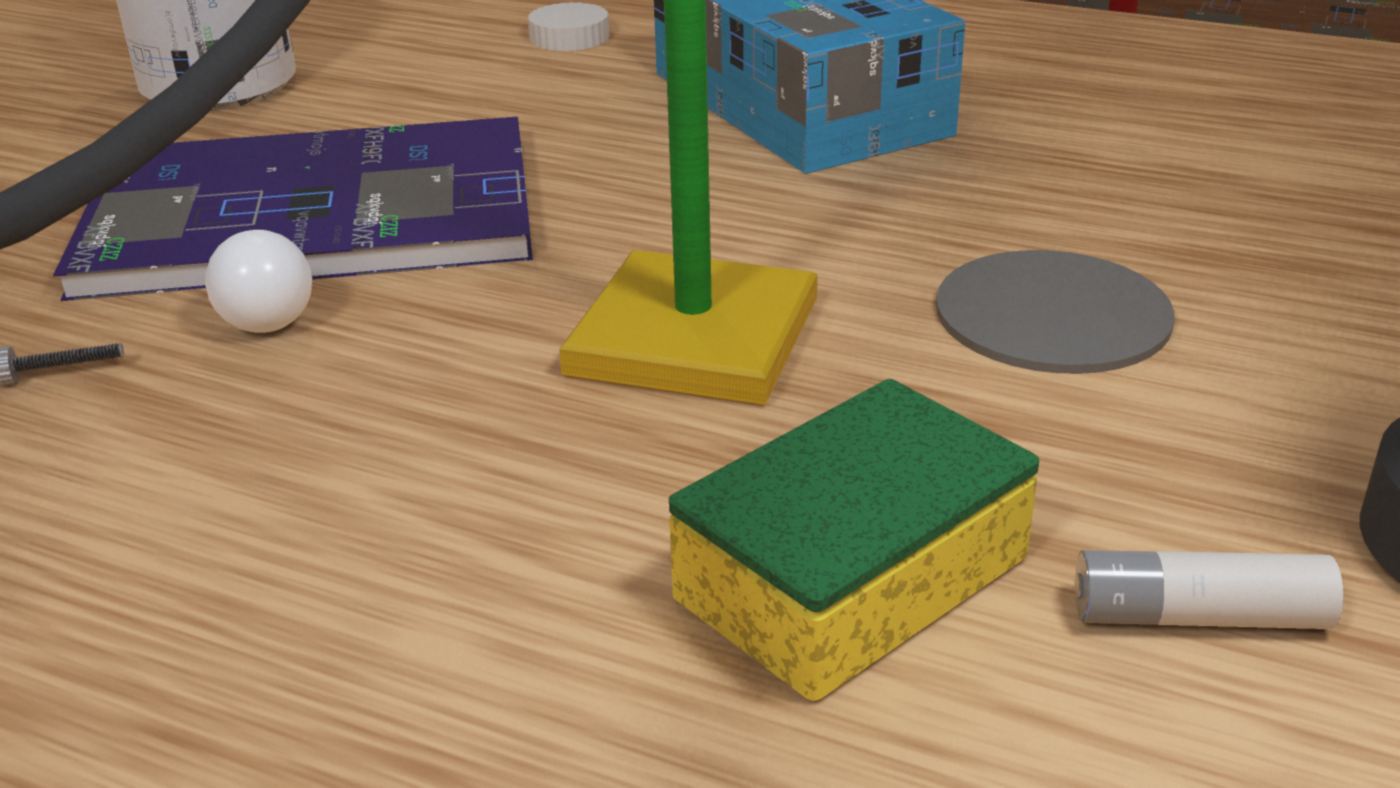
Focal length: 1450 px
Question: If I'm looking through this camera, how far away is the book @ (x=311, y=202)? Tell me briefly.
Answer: Roughly 64.1 cm from the viewpoint.

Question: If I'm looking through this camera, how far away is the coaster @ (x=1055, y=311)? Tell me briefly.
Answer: Roughly 56.2 cm from the viewpoint.

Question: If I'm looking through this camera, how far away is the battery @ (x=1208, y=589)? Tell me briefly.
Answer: Roughly 40.4 cm from the viewpoint.

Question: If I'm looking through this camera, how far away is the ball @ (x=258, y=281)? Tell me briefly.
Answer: Roughly 54.5 cm from the viewpoint.

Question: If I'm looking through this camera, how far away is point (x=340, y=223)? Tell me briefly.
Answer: Roughly 62.2 cm from the viewpoint.

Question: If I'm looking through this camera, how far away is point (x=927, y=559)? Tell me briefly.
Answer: Roughly 40.1 cm from the viewpoint.

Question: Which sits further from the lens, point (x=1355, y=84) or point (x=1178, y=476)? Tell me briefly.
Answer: The farther one is point (x=1355, y=84).

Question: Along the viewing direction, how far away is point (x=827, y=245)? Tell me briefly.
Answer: Maybe 62.2 cm.

